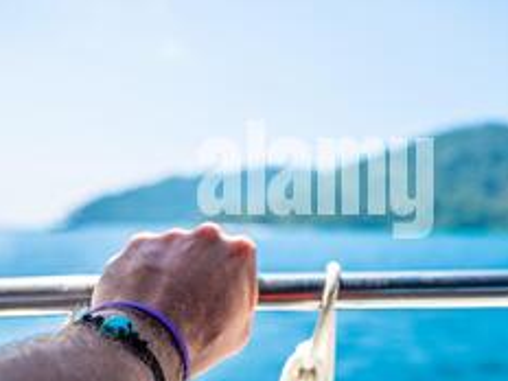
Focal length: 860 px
### Please determine how far apart the black braided bracelet at column 132, row 349 and the purple cord bracelet at column 165, row 325 are. Give it in cm.
3.5 centimetres.

